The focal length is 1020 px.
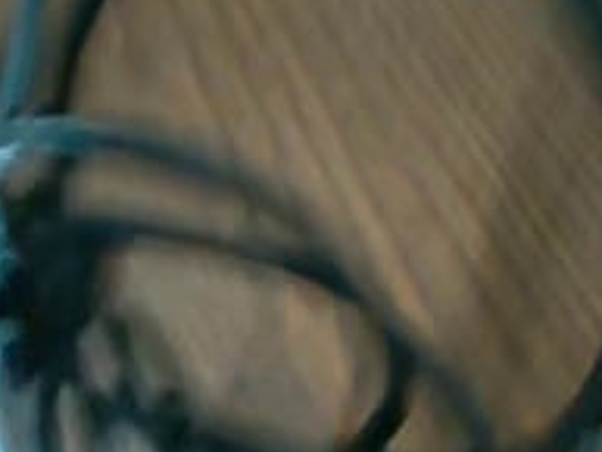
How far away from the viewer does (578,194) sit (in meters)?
0.33

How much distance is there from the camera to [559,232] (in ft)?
1.06

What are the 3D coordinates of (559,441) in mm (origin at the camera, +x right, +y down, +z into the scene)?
(73, 61, 295)

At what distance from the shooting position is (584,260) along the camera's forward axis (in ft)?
1.05

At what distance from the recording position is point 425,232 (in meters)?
0.32

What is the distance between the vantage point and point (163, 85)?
13.59 inches

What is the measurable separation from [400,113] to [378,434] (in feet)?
0.36

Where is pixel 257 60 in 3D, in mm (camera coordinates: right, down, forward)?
(-16, -57, 350)

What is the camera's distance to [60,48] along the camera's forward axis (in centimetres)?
35.2

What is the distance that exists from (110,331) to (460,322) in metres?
0.11

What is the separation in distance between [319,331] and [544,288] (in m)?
0.07

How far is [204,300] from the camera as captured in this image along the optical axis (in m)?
0.31

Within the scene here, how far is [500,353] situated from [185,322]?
95mm

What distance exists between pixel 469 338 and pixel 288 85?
105mm

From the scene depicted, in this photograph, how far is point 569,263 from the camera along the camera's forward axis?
1.044 ft

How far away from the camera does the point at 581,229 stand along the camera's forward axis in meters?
0.32

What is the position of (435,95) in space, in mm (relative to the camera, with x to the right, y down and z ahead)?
(44, -44, 344)
